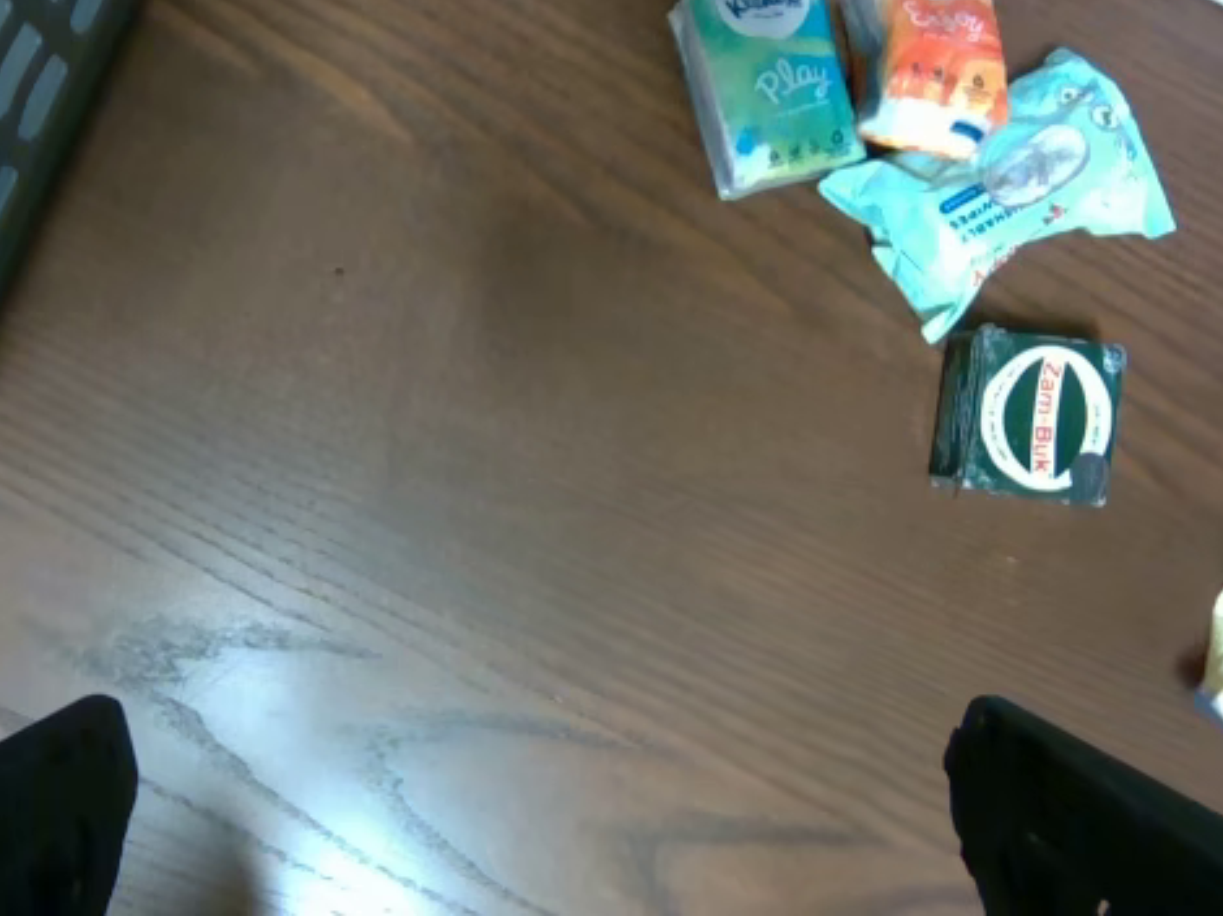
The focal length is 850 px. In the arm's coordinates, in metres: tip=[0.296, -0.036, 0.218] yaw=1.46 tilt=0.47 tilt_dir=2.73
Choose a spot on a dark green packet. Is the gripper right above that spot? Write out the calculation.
Dark green packet: pixel (1029, 391)
Where the gripper would land: (443, 531)
Gap right in the image ≈ 0.221 m
Gap up in the image ≈ 0.055 m
Image right, in the arm's axes = (cos(yaw), sin(yaw)) = (cos(1.46), sin(1.46)) = (0.111, 0.994)
Image up, in the arm's axes = (-sin(yaw), cos(yaw)) = (-0.994, 0.111)
Move = gap right * image right + gap up * image up = 0.221 * (0.111, 0.994) + 0.055 * (-0.994, 0.111) = (-0.030, 0.226) m
New position = tip + move = (0.296, -0.036) + (-0.030, 0.226) = (0.266, 0.190) m
Distance to move = sqrt((-0.030)^2 + 0.226^2) = 0.228 m
Lined up (within 0.02 m)? 0.228 >= 0.02, so no
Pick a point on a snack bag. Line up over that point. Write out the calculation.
Snack bag: pixel (925, 32)
Where the gripper would land: (443, 531)
Gap right in the image ≈ 0.161 m
Gap up in the image ≈ 0.176 m
Image right, in the arm's axes = (cos(yaw), sin(yaw)) = (cos(1.46), sin(1.46)) = (0.111, 0.994)
Image up, in the arm's axes = (-sin(yaw), cos(yaw)) = (-0.994, 0.111)
Move = gap right * image right + gap up * image up = 0.161 * (0.111, 0.994) + 0.176 * (-0.994, 0.111) = (-0.157, 0.180) m
New position = tip + move = (0.296, -0.036) + (-0.157, 0.180) = (0.139, 0.144) m
Distance to move = sqrt((-0.157)^2 + 0.180^2) = 0.239 m
Lined up before moving (within 0.02 m)? 0.239 >= 0.02, so no
